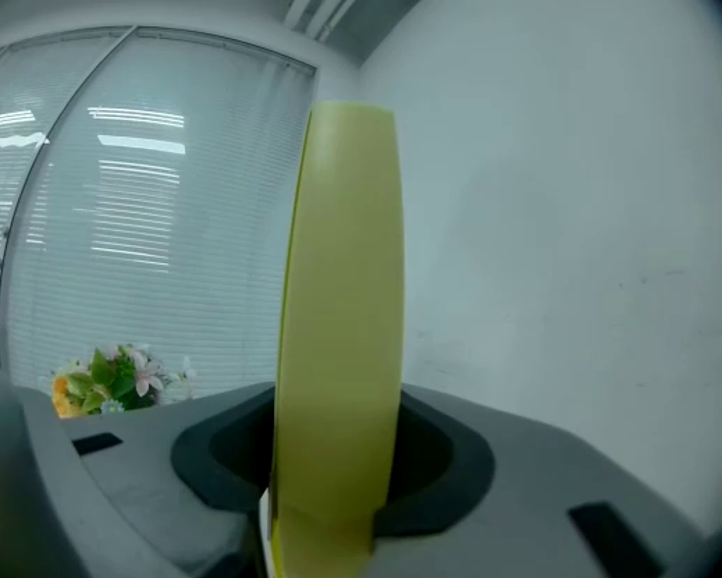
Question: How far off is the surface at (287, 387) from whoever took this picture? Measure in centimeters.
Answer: 7.1 cm

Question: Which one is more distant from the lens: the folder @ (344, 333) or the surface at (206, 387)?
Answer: the surface at (206, 387)

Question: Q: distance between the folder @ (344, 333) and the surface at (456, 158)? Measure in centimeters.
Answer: 69.1 cm

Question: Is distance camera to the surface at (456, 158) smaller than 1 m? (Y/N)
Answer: Y

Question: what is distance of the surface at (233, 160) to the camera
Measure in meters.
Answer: 0.617 m

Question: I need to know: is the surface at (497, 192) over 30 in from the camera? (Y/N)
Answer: N

